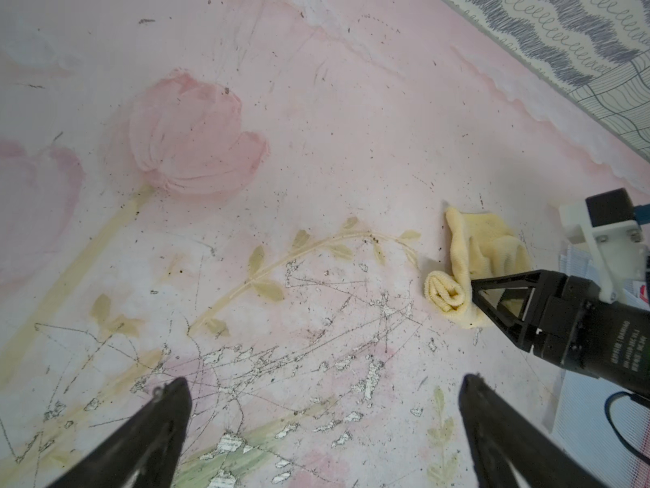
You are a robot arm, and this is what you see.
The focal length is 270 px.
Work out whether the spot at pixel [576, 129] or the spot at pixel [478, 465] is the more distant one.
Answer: spot at pixel [576, 129]
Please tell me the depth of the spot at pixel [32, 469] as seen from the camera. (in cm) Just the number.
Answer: 17.8
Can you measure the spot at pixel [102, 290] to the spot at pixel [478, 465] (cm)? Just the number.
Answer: 24.5
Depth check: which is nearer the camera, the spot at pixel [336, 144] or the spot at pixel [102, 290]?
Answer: spot at pixel [102, 290]
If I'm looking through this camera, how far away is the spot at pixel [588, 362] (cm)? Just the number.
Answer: 22.6
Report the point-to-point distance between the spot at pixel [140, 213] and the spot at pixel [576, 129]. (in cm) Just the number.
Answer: 65.6
